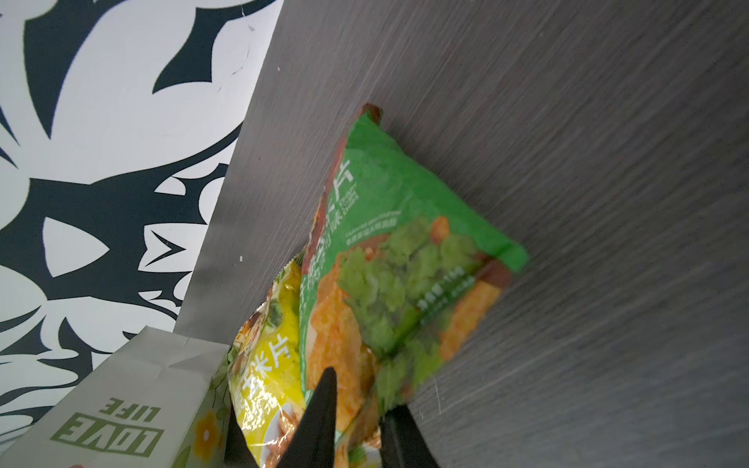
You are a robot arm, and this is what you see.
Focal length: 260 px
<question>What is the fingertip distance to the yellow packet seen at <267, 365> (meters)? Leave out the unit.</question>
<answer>0.101</answer>
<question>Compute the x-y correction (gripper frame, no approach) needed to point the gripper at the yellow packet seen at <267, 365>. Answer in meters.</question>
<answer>left: 0.057 and down: 0.060</answer>
